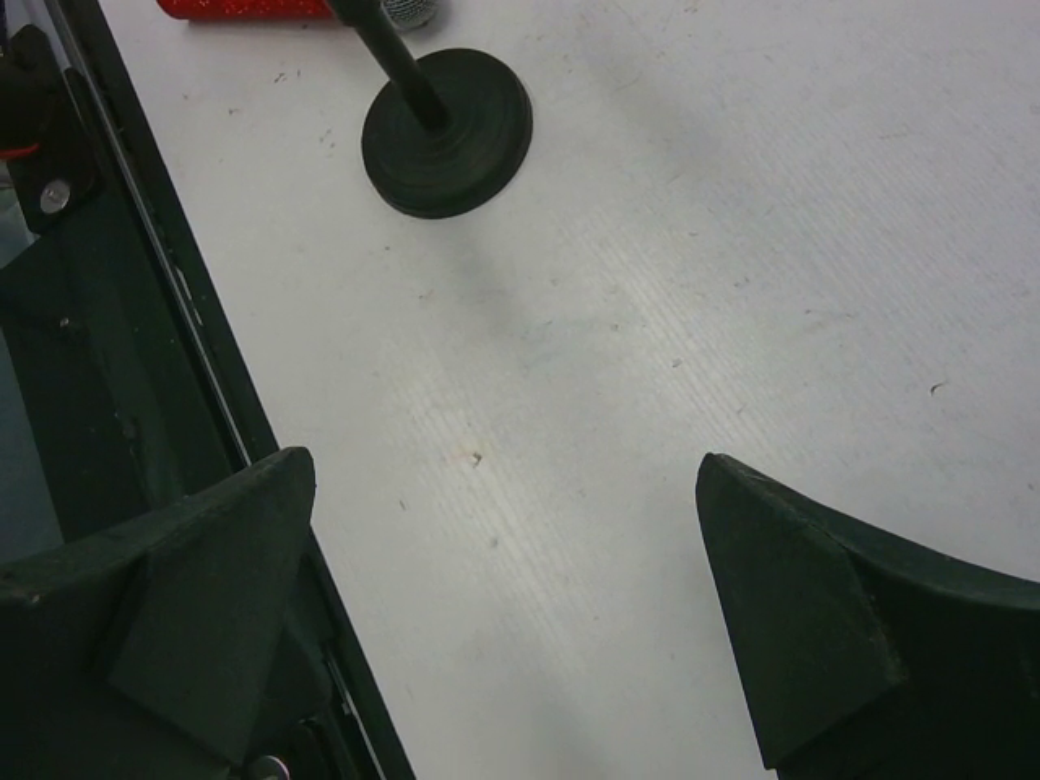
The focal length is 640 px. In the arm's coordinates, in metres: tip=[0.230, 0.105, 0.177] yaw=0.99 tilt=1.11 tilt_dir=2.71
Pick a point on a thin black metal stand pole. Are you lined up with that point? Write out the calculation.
Thin black metal stand pole: pixel (392, 41)
Where the gripper would land if it went straight down: (614, 503)
Error right in the image ≈ -0.090 m
Error up in the image ≈ 0.223 m
Image right, in the arm's axes = (cos(yaw), sin(yaw)) = (cos(0.99), sin(0.99)) = (0.549, 0.836)
Image up, in the arm's axes = (-sin(yaw), cos(yaw)) = (-0.836, 0.549)
Move = error right × image right + error up × image up = -0.090 × (0.549, 0.836) + 0.223 × (-0.836, 0.549) = (-0.236, 0.047) m
New position = tip + move = (0.230, 0.105) + (-0.236, 0.047) = (-0.006, 0.152) m
Length of the move = √((-0.236)² + 0.047²) = 0.241 m
Lined up (within 0.02 m)? 0.241 ≥ 0.02, so no
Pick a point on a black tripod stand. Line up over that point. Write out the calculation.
Black tripod stand: pixel (446, 138)
Where the gripper would land if it went straight down: (614, 503)
Error right in the image ≈ -0.090 m
Error up in the image ≈ 0.212 m
Image right, in the arm's axes = (cos(yaw), sin(yaw)) = (cos(0.99), sin(0.99)) = (0.549, 0.836)
Image up, in the arm's axes = (-sin(yaw), cos(yaw)) = (-0.836, 0.549)
Move = error right × image right + error up × image up = -0.090 × (0.549, 0.836) + 0.212 × (-0.836, 0.549) = (-0.227, 0.041) m
New position = tip + move = (0.230, 0.105) + (-0.227, 0.041) = (0.003, 0.146) m
Length of the move = √((-0.227)² + 0.041²) = 0.231 m
Already lined up (within 0.02 m)? 0.231 ≥ 0.02, so no
